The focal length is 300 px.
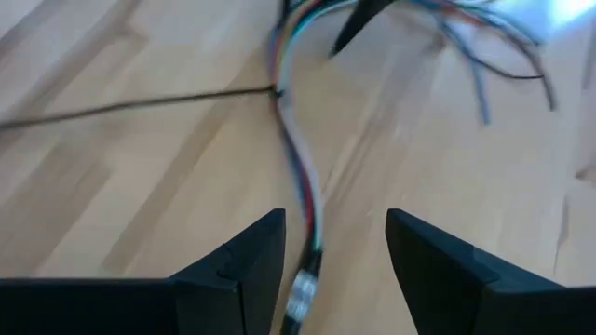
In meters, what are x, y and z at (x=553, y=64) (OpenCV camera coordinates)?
(0.234, -0.099, 0.277)

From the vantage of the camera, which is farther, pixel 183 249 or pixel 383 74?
pixel 383 74

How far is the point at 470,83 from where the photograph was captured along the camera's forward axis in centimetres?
25.6

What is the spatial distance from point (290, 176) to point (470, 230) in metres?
0.134

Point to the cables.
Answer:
(300, 177)

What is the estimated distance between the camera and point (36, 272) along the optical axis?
16.8cm

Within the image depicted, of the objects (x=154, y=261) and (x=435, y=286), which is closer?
(x=435, y=286)

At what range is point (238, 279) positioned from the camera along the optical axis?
5.8cm

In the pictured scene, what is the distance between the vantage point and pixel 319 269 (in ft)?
0.625

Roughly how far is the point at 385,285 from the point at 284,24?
213mm

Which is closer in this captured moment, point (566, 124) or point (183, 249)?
point (183, 249)

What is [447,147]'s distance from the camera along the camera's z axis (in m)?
0.232

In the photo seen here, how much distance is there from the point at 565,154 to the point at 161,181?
31.3cm

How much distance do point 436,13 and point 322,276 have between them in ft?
0.838

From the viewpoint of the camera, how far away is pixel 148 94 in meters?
0.212

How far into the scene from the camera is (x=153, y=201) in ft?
0.620

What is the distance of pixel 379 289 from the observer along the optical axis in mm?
191

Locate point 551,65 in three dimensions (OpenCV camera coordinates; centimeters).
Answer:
(23.2, -9.7, 27.6)
